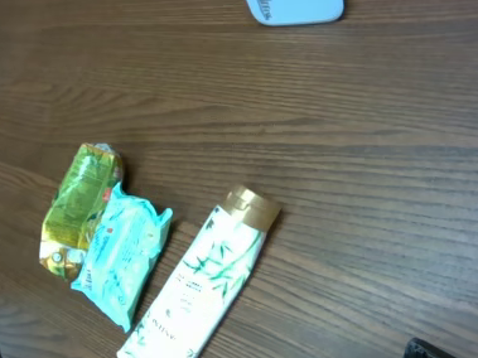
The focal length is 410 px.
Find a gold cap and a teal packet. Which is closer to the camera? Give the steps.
Gold cap: pixel (255, 211), depth ≈ 33.4 cm
Teal packet: pixel (129, 240), depth ≈ 40.8 cm
Comparison: 33.4 < 40.8
Closer: gold cap
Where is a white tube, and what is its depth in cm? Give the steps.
Position in the image: (159, 352)
Opposite edges: (169, 278), (225, 311)
Apparent size = √((225 − 169)² + (311 − 278)²) = 65 px
True size ≈ 5.7 cm
Distance = focal length × true size / apparent size = 410 × 5.7 / 65 = 36.0 cm
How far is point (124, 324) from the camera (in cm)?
40.4
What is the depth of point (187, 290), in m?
0.353
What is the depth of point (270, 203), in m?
0.338
